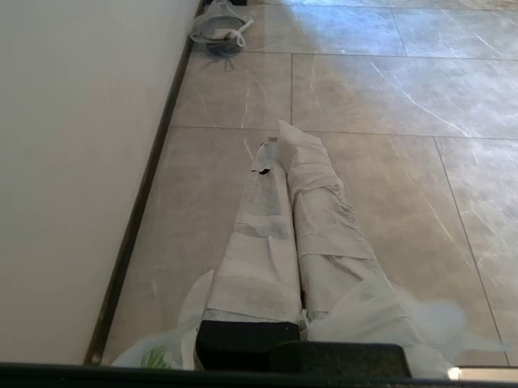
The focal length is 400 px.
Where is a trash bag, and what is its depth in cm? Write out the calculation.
Location: (219, 27)
Edge pixels: (207, 49), (234, 11)
Apparent span = √((234 − 207)² + (49 − 11)²) = 47 px
True span ≈ 16.4 cm
Distance = focal length × true span / apparent span = 400 × 16.4 / 47 = 139.6 cm
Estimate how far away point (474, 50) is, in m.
1.42
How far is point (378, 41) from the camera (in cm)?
146.1
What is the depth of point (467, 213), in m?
0.95
